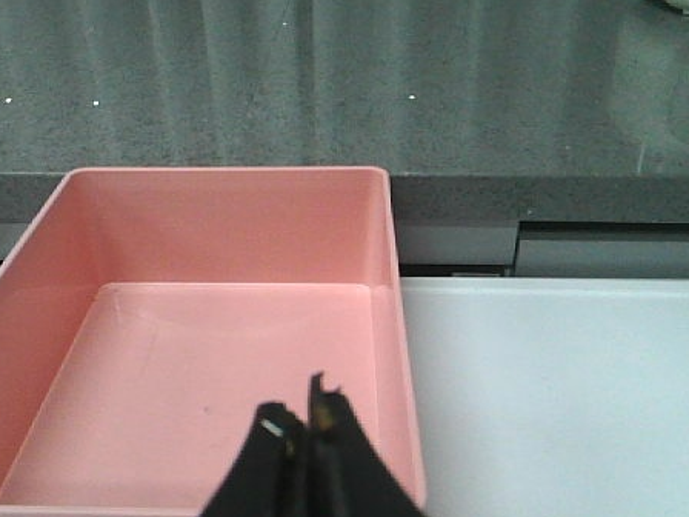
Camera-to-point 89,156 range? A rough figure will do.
59 cm
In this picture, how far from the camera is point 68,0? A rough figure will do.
101 cm
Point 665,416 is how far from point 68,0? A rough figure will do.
90 cm
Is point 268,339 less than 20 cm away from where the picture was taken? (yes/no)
No
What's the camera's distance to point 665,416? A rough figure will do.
49 cm
